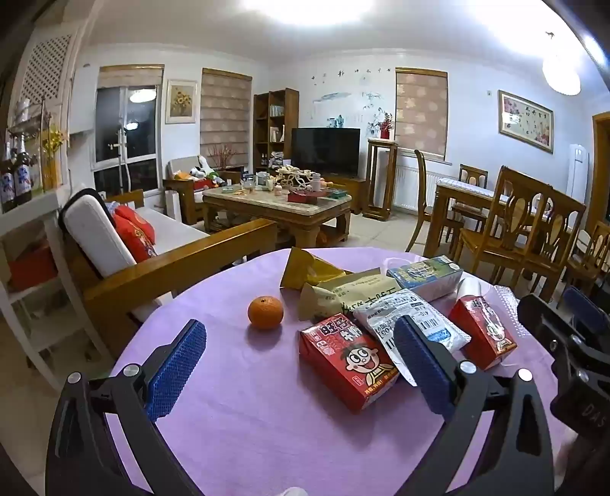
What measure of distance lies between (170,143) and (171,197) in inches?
37.78

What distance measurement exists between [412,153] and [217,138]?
3.015 m

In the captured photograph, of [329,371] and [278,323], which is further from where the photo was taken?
[278,323]

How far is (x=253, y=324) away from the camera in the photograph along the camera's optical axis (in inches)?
9.69

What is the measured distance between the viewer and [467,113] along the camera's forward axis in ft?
7.089

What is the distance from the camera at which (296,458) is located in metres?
0.123

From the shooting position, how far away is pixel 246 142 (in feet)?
12.622

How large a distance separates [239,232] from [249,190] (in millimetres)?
1415

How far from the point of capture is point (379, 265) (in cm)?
38.0

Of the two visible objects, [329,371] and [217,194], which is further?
[217,194]

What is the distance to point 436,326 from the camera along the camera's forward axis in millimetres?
179

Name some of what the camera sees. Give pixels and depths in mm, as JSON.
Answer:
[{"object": "orange", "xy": [265, 312], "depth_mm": 239}, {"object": "white mailer pouch", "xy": [433, 320], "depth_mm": 185}, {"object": "red milk carton", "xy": [349, 362], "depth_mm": 173}, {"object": "yellow wrapper", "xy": [309, 269], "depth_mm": 288}, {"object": "round table", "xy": [236, 419], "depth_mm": 150}]

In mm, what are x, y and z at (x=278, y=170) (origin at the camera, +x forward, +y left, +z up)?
(2278, 225, 863)

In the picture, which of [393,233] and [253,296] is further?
[393,233]

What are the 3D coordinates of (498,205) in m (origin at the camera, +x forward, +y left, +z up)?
(1.071, -1.247, 0.316)

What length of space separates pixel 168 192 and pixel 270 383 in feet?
10.194

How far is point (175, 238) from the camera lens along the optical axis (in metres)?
1.419

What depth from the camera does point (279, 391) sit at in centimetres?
17.8
